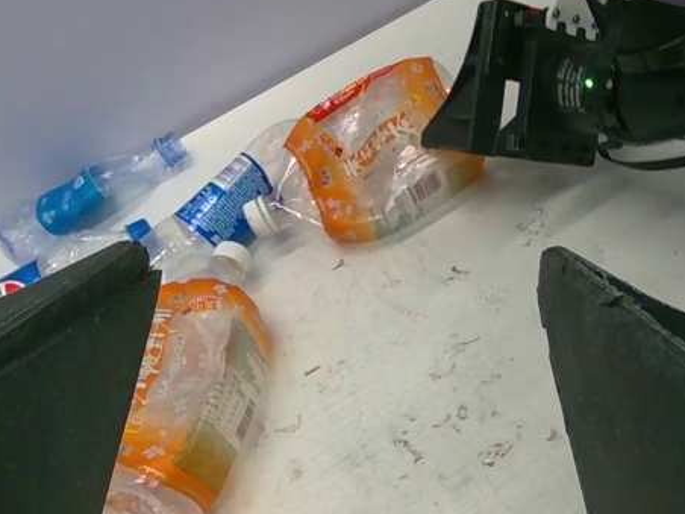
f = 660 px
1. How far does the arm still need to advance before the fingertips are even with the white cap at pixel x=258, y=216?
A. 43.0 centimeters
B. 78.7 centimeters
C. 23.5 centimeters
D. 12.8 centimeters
C.
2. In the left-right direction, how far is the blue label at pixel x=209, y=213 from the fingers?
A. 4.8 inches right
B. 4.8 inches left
B.
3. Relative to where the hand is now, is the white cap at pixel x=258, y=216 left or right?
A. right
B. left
B.
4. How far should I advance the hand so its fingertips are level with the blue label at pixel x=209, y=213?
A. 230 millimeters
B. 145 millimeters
A.
